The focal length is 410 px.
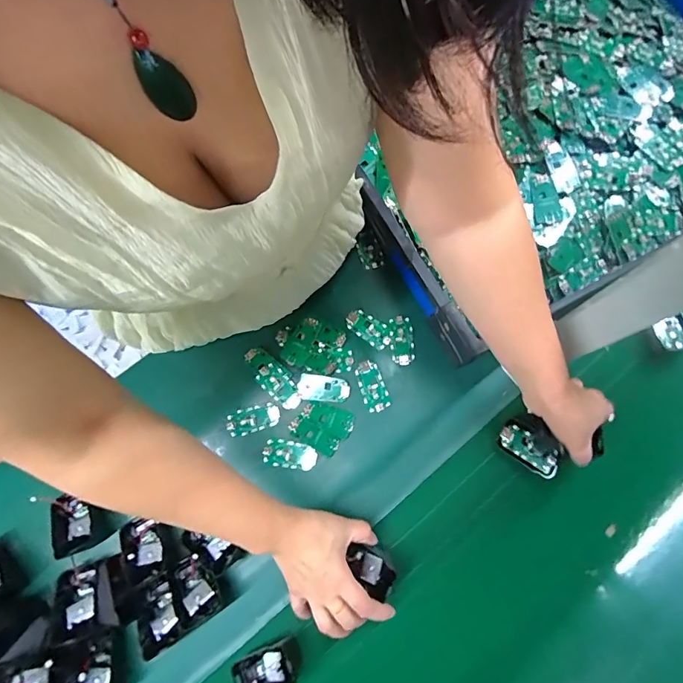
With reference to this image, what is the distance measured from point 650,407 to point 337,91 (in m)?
1.165

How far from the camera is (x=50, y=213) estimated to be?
0.174 meters

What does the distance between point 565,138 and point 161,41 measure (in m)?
0.536

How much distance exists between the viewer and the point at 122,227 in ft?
0.632

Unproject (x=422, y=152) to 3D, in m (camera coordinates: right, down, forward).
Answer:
(0.053, -0.122, 0.261)

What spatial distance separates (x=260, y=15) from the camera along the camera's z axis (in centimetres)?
15.4

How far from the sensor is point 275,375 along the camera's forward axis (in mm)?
536

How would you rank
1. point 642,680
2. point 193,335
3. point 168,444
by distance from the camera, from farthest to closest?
point 642,680, point 193,335, point 168,444

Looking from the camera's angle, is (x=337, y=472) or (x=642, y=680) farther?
(x=642, y=680)

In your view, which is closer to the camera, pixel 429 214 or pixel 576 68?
pixel 429 214

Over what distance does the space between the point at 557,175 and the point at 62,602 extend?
0.765 metres

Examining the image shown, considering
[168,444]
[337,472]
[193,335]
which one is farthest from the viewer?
[337,472]

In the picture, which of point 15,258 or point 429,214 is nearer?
point 15,258

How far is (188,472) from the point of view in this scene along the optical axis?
1.140ft

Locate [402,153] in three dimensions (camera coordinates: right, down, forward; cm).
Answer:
(4.1, -12.5, 26.9)

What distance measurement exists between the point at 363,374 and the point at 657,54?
0.613 metres

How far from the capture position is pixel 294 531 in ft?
1.344

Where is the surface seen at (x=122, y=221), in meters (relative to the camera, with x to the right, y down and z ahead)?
(-0.096, -0.053, 0.188)

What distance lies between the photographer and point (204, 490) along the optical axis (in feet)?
1.162

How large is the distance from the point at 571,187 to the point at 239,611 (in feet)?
2.109

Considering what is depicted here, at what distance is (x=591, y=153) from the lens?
0.516m

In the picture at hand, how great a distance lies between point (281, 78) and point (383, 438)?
1.357 feet

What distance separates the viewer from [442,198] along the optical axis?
285mm
